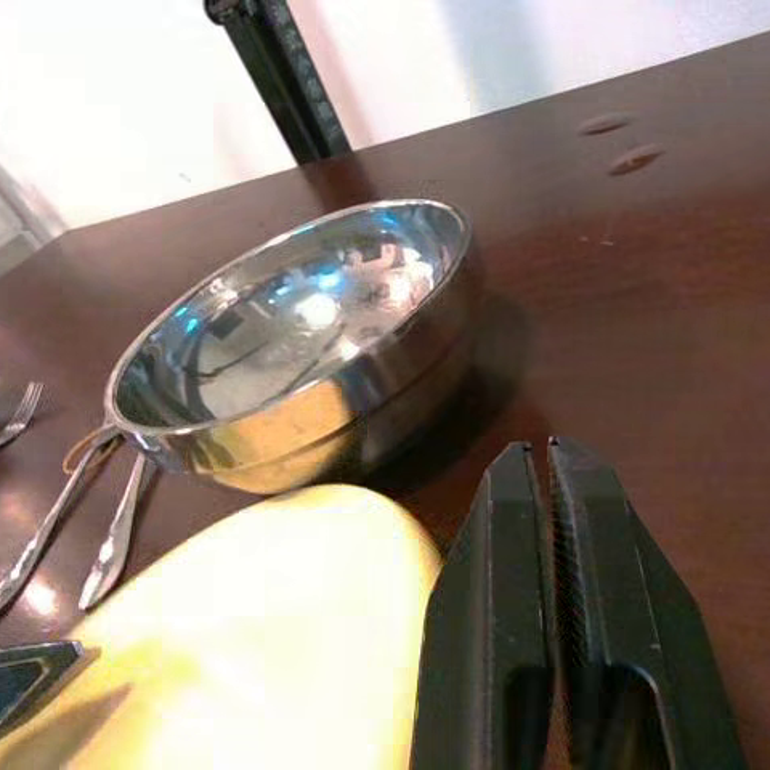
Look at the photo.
Operator: would the bowl near (294, 368) be more than 10 cm across
A: No B: Yes
Robot: B: Yes
